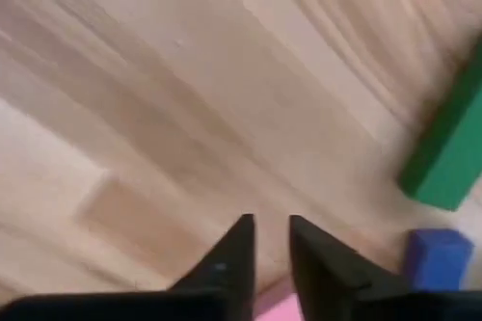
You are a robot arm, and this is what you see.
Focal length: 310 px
Direction to move the green block at (x=474, y=111) so it's aligned with the gripper (right/left, image frame)?
=> Left
In this image, should the gripper shift left or right to widen the gap between itself and the blue block at (x=436, y=259)?
=> Left
From what you can see on screen, is the green block at (x=474, y=111) up or down from the blue block at (x=436, y=259)?
=> Up
